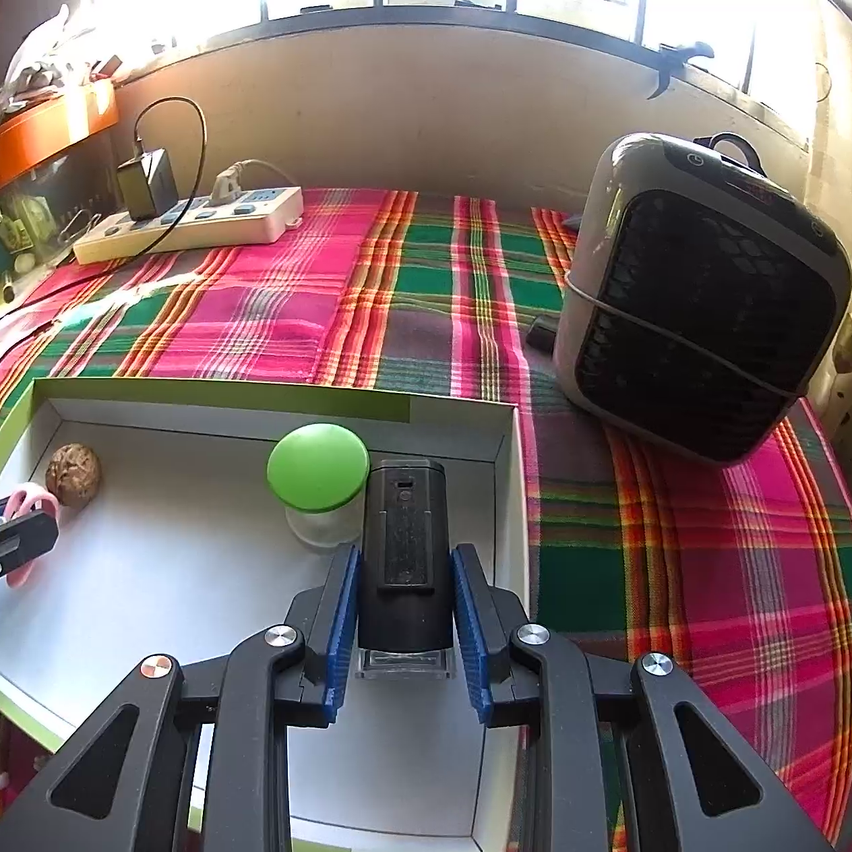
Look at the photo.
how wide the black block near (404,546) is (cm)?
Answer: Roughly 2.4cm
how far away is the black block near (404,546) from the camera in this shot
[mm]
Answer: Roughly 110mm
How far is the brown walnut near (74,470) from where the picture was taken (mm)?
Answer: Roughly 140mm
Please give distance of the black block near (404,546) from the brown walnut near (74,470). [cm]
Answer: Roughly 14.8cm
